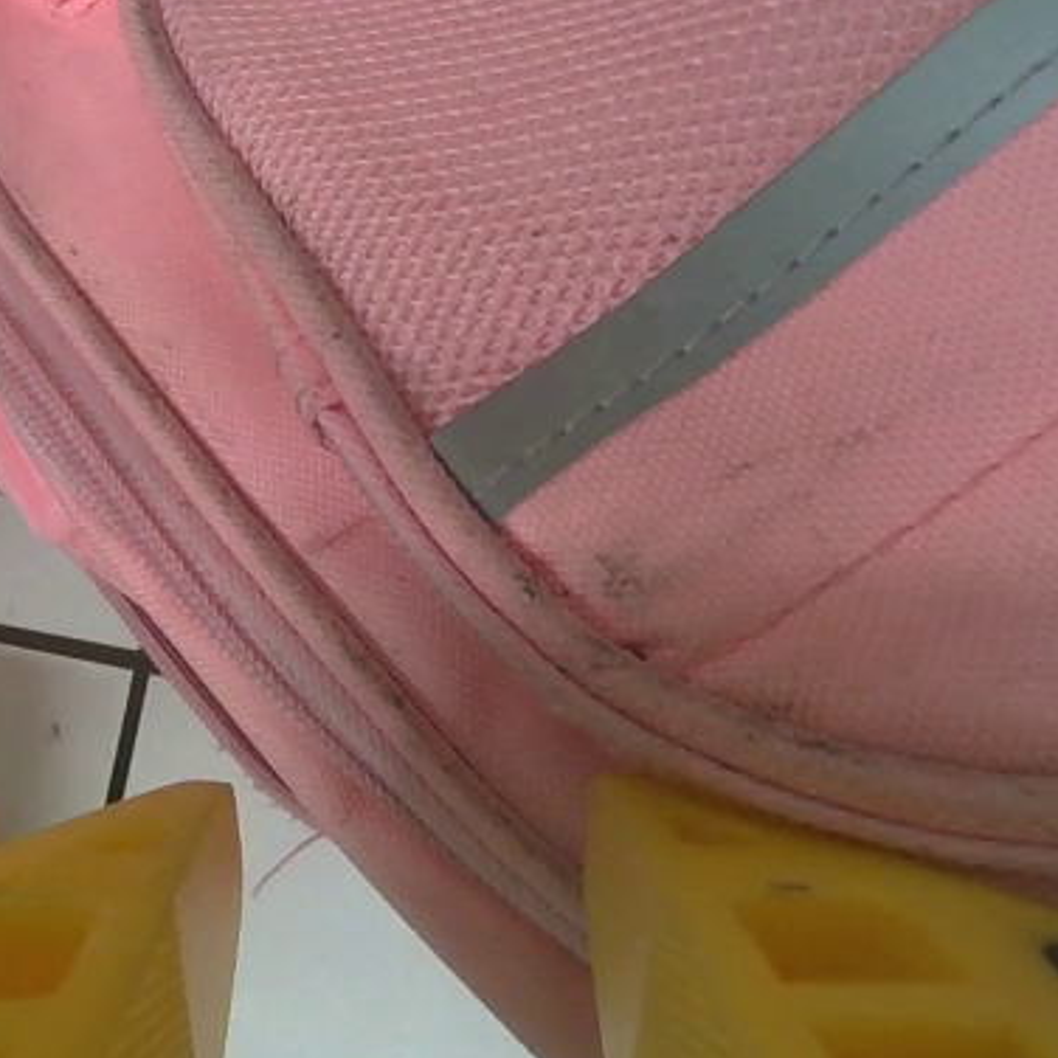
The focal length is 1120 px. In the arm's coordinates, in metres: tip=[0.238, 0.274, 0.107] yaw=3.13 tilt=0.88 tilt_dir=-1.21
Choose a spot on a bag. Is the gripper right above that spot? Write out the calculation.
Bag: pixel (603, 246)
Going straight down, the gripper lands at: (414, 835)
Error right in the picture ≈ 0.022 m
Error up in the picture ≈ 0.044 m
Picture right, in the arm's axes = (cos(yaw), sin(yaw)) = (cos(3.13), sin(3.13)) = (-1.000, 0.012)
Picture up, in the arm's axes = (-sin(yaw), cos(yaw)) = (-0.012, -1.000)
Move = error right × picture right + error up × picture up = 0.022 × (-1.000, 0.012) + 0.044 × (-0.012, -1.000) = (-0.023, -0.044) m
New position = tip + move = (0.238, 0.274) + (-0.023, -0.044) = (0.215, 0.230) m
Distance to move = √((-0.023)² + (-0.044)²) = 0.050 m
Lined up (within 0.02 m)? 0.050 ≥ 0.02, so no
